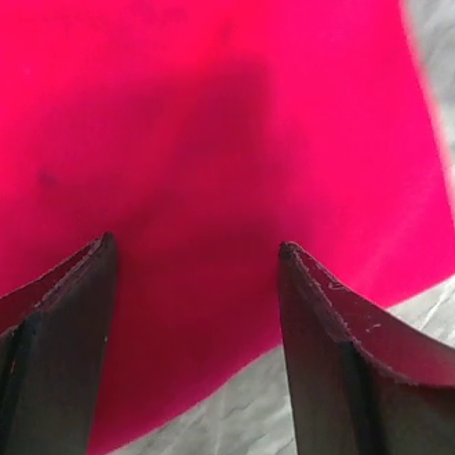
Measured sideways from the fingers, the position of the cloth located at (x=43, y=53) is 4.1 cm left.
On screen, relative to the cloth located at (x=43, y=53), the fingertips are lower.
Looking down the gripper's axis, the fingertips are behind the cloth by 3.8 cm.
